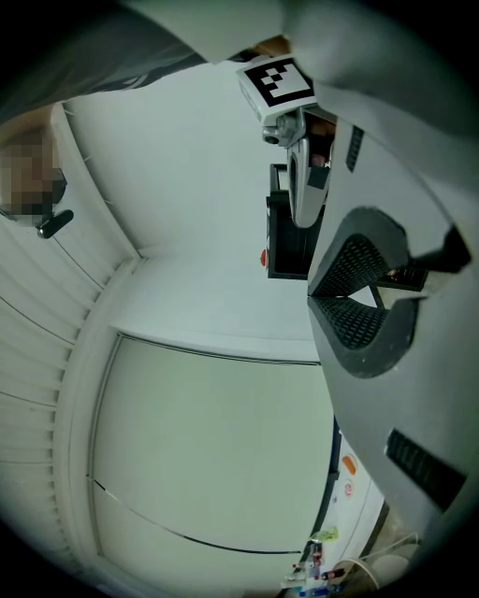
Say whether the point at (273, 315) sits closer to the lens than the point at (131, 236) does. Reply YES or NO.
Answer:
YES.
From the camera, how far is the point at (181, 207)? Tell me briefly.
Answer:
The depth is 1.18 m.
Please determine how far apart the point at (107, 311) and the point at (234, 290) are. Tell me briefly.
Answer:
My estimate is 1.44 m.
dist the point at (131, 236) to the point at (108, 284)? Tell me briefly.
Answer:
roughly 0.67 m
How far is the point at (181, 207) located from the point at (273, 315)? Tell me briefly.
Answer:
About 1.29 m.
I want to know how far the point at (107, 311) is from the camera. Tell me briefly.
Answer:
Roughly 1.23 m.
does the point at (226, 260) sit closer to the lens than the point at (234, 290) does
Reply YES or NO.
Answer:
NO.
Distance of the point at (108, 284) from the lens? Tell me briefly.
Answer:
It's roughly 1.35 m from the lens.
